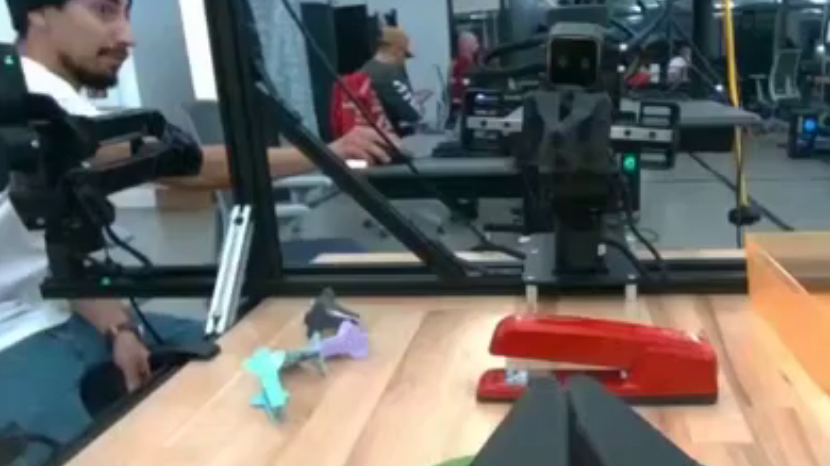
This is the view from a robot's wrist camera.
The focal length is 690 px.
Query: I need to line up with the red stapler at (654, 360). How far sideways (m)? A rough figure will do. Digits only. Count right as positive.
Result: 0.10
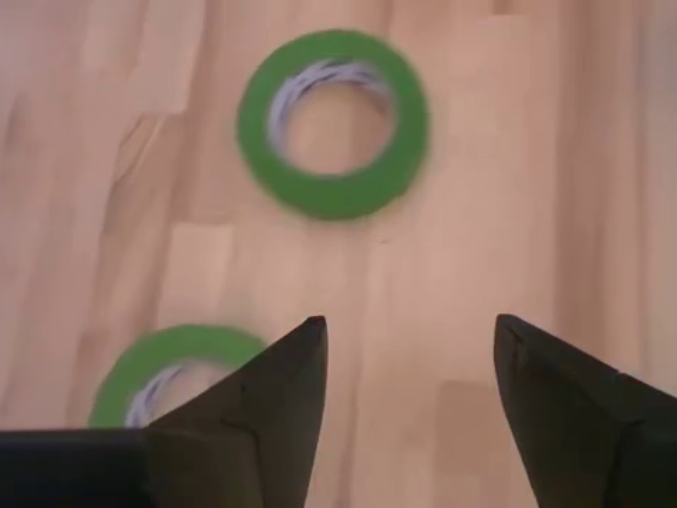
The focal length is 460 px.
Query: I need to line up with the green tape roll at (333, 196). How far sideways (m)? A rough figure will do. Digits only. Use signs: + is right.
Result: -0.03
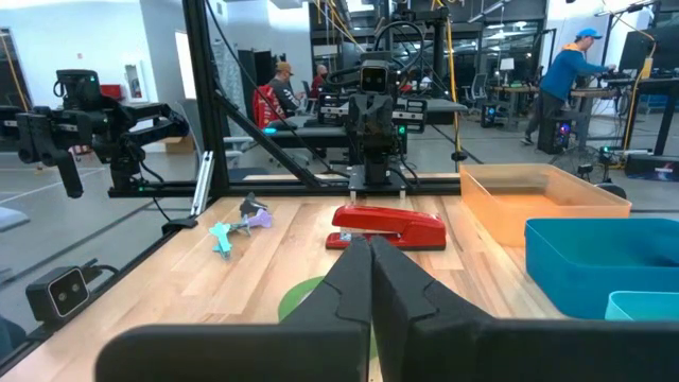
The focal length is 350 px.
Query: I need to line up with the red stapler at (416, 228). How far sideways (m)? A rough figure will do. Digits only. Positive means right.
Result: 0.11
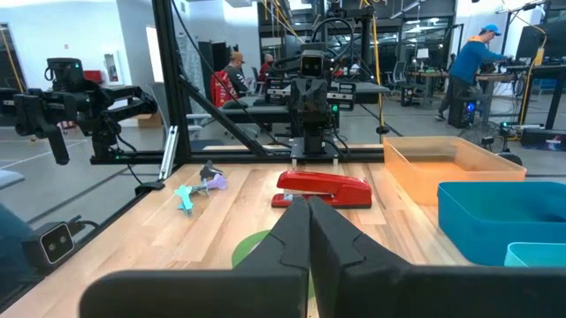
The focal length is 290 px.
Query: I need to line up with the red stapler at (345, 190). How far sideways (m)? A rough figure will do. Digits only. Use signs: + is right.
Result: 0.10
